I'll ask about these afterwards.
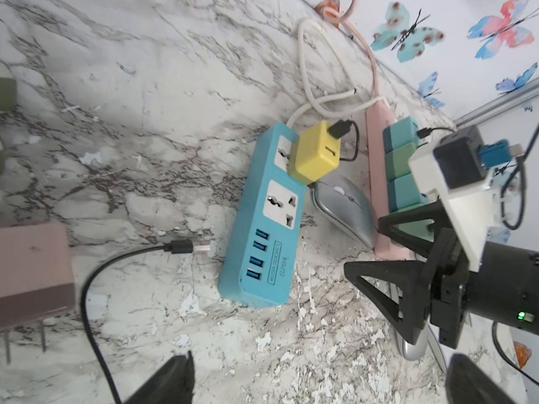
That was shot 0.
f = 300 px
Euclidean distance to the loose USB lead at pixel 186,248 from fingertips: 157 mm
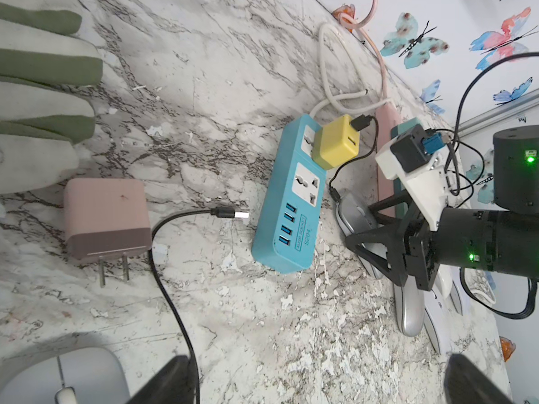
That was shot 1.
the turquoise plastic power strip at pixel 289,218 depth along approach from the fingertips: 182 mm
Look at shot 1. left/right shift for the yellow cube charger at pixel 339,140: 25 mm to the right
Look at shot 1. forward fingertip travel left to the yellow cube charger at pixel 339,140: 230 mm
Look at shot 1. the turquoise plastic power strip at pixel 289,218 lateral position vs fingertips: 23 mm to the left
